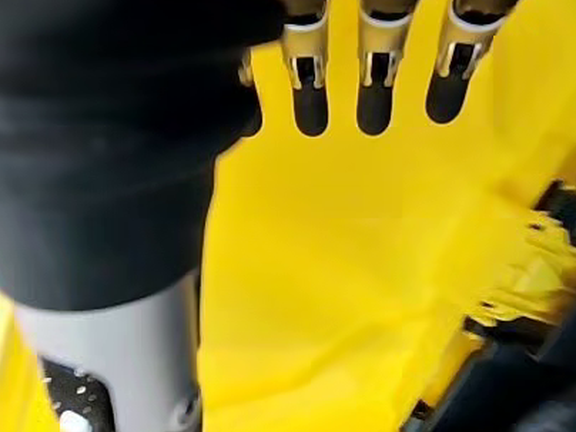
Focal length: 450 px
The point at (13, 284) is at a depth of 6 centimeters.
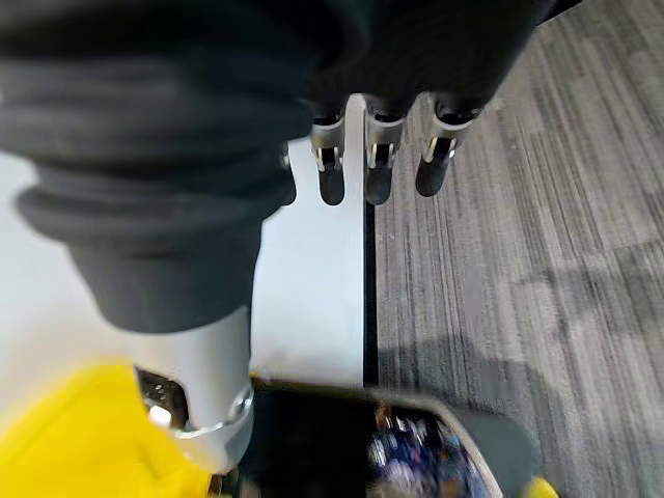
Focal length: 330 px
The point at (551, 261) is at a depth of 57 centimeters.
